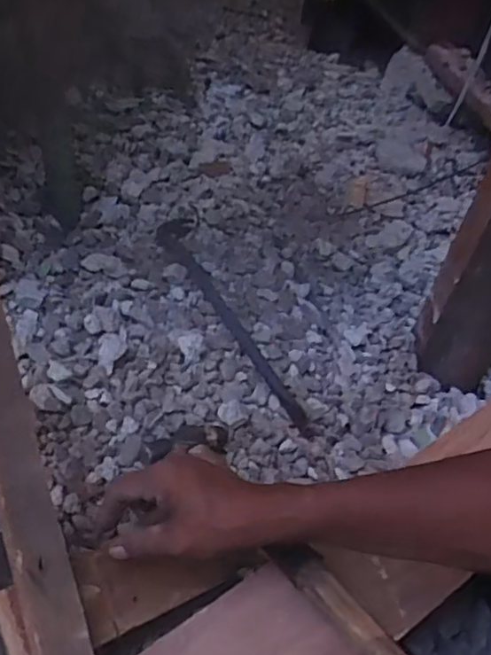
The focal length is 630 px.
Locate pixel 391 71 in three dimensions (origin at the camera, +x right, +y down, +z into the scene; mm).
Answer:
(352, -621, 1625)

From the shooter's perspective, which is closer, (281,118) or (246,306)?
(246,306)

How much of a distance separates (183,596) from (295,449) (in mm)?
257

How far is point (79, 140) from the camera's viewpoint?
1124mm

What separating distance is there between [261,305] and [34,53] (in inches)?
26.02

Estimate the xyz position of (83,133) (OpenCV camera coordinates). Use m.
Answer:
(-0.292, -0.346, 1.141)

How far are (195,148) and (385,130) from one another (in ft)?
1.488

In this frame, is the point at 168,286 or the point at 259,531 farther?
the point at 168,286

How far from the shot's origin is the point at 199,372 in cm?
75.4

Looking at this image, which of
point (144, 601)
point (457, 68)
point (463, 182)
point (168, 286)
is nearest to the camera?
point (144, 601)

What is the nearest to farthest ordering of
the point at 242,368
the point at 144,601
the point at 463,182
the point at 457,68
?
the point at 144,601, the point at 242,368, the point at 463,182, the point at 457,68

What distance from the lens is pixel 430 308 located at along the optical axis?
93.1 cm

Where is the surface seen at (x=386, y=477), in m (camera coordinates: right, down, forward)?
(0.102, 0.109, 0.453)

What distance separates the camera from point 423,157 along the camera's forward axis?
135.4 cm

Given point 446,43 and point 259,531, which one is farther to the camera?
point 446,43

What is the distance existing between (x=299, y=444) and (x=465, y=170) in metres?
0.877

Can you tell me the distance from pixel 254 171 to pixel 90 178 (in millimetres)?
314

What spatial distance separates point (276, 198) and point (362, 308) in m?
0.284

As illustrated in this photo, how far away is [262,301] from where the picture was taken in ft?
2.980

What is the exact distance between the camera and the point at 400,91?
157.2cm

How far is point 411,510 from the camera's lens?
0.435 m

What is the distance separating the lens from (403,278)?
1.075 m

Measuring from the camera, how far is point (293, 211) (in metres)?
1.155
